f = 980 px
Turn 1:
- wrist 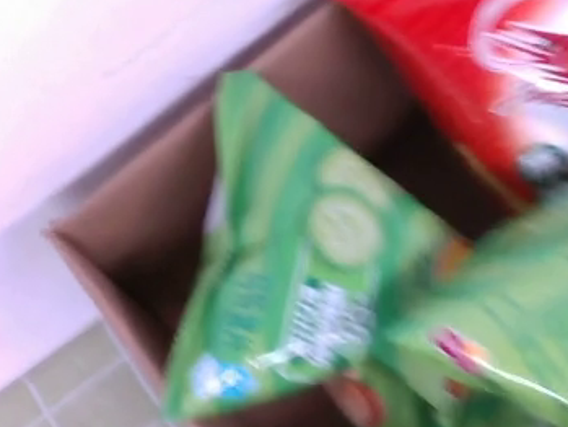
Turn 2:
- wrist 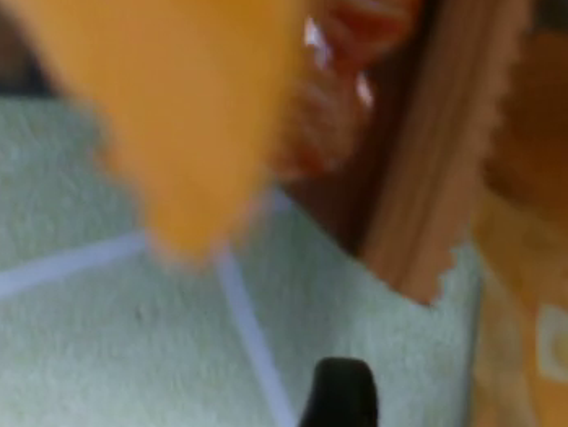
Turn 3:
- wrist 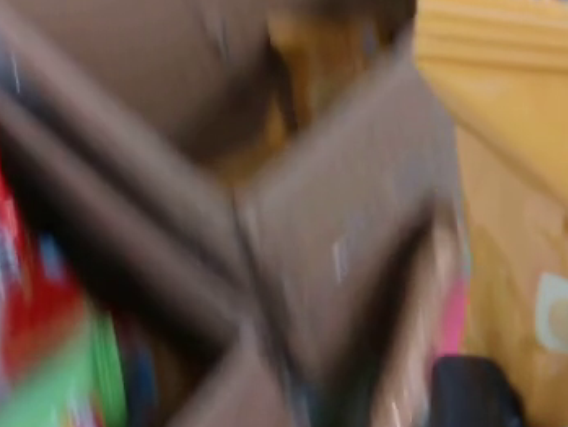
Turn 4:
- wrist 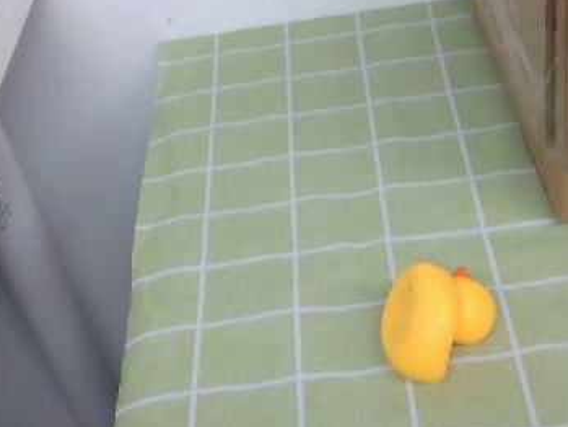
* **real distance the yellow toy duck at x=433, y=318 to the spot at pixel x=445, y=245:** 8.1cm
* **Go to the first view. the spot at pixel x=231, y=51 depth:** 41.1cm
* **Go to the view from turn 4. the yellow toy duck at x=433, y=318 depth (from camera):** 42.0cm
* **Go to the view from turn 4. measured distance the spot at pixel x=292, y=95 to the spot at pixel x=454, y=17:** 12.7cm
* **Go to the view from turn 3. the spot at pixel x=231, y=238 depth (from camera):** 32.8cm
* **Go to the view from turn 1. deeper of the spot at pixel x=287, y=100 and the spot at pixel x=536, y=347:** the spot at pixel x=287, y=100
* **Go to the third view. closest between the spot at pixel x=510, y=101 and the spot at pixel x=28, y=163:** the spot at pixel x=510, y=101
